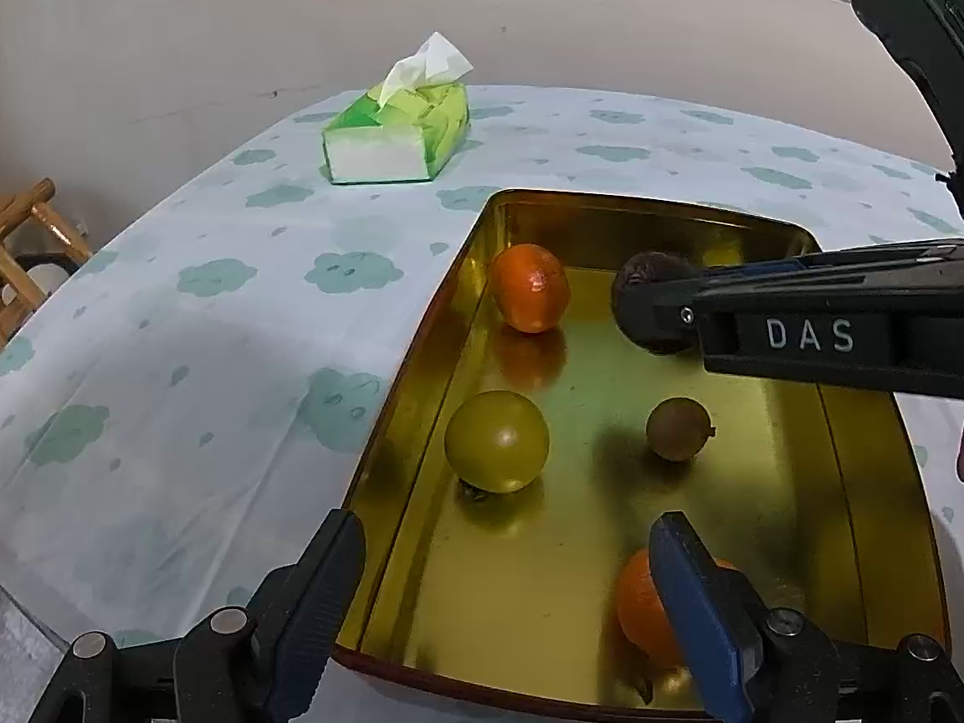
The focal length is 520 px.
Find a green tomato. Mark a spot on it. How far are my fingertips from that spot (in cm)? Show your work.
Where the fingertips would meet: pixel (504, 516), depth ≈ 13.1 cm
Green tomato: pixel (494, 433), depth ≈ 17.2 cm
Forward = object depth - fingertip depth = 17.2 - 13.1 = 4.1 cm
Right of the fingertips ≈ -0.3 cm
Down from the fingertips ≈ -1.8 cm
Straight-line distance = √(forward² + right² + down²) = √(4.1² + (-0.3)² + (-1.8)²) = 4.5 cm
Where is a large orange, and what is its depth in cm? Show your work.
Location: (527, 282)
Opposite edges: (511, 246), (549, 328)
Span in the image = √((549 - 511)² + (328 - 246)²) = 90 px
Physical span ≈ 4.2 cm
Distance = focal length × physical span / span in the image = 520 × 4.2 / 90 = 24.3 cm
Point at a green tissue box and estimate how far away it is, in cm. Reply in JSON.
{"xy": [407, 138], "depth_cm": 36.9}
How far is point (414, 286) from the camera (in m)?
0.29
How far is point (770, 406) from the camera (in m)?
0.21
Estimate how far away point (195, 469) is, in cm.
19.9
